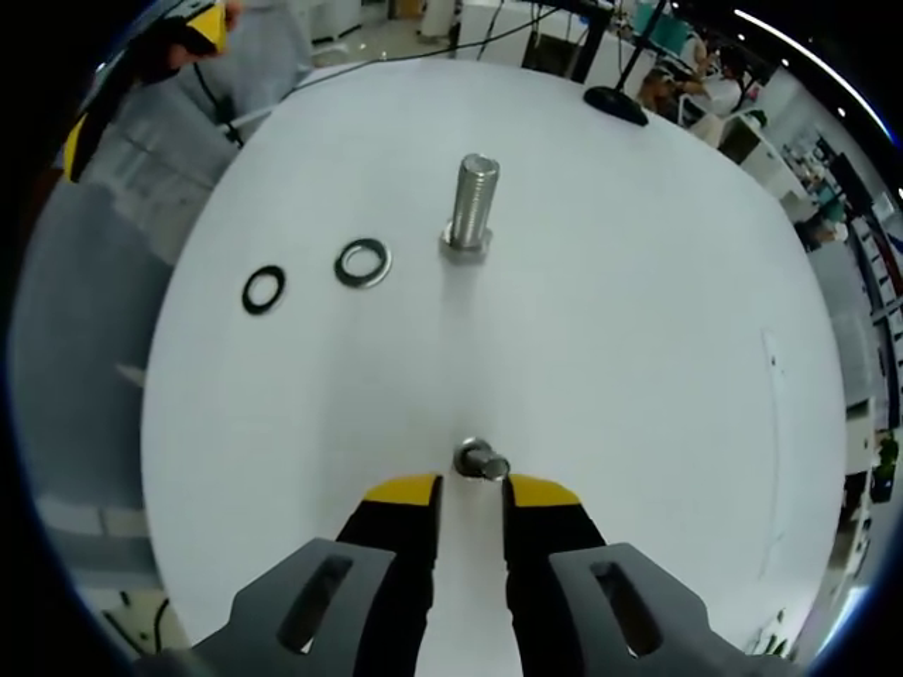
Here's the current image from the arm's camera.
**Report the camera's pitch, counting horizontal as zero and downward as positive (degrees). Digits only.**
70

